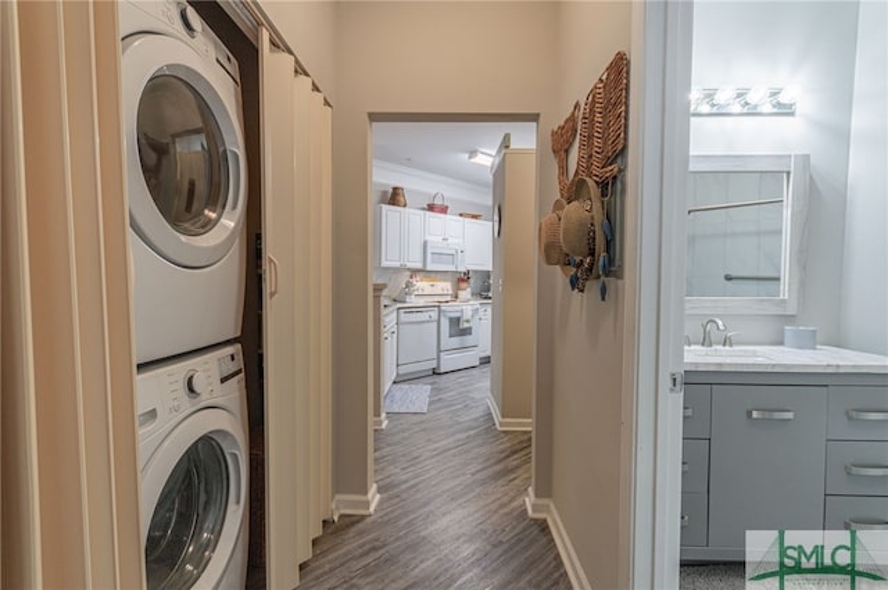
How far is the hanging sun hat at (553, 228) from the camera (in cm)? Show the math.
Endpoints: (557, 199), (559, 266)
Real span ≈ 26.3 cm
Apparent span = √((559 − 557)² + (266 − 199)²) = 67 px
Focal length ≈ 400 px
Distance from the camera = focal length × real span ÷ apparent span = 400 × 26.3 ÷ 67 = 157.0 cm
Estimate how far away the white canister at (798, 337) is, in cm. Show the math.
Endpoints: (783, 337), (816, 337)
Real span ≈ 16.1 cm
Apparent span = 816 − 783 = 33 px
Distance from the camera = focal length × real span ÷ apparent span = 400 × 16.1 ÷ 33 = 195.2 cm
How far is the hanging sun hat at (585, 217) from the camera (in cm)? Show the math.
Endpoints: (581, 177), (583, 258)
Real span ≈ 26.5 cm
Apparent span = √((583 − 581)² + (258 − 177)²) = 81 px
Distance from the camera = focal length × real span ÷ apparent span = 400 × 26.5 ÷ 81 = 130.9 cm
